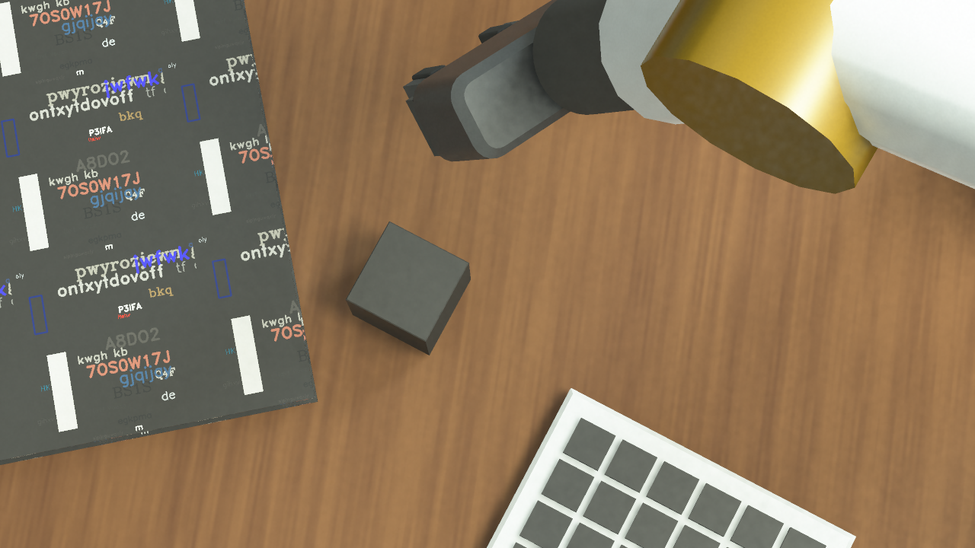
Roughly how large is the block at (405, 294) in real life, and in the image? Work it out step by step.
Actual span ~ 4.2 cm
Opposite edges: (385, 331), (433, 243)
Apparent span = sqrt((433 - 385)**2 + (331 - 243)**2) = 100 px
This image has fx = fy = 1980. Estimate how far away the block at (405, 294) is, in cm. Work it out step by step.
Distance from the camera = focal length * actual span / apparent span = 1980 * 4.2 / 100 = 83.2 cm
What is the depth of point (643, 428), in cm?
81.0
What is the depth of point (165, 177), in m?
0.832
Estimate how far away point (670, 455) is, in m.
0.807
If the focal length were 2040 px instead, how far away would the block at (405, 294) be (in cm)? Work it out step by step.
Distance from the camera = focal length * actual span / apparent span = 2040 * 4.2 / 100 = 85.7 cm
